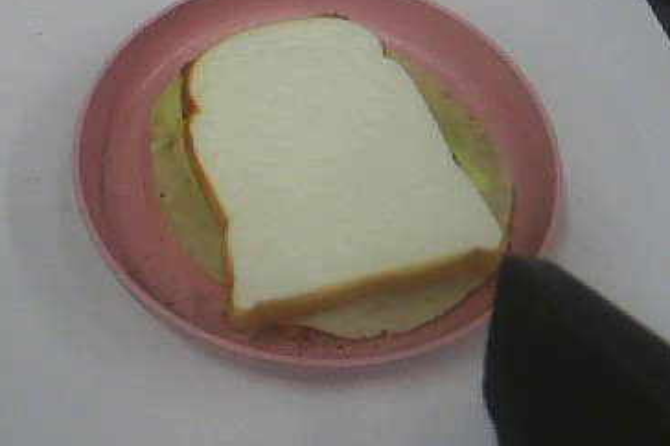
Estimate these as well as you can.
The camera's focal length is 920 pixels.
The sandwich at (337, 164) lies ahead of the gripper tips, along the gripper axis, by 234 mm.
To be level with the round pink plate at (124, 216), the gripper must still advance 257 mm.
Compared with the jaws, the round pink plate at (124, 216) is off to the left.
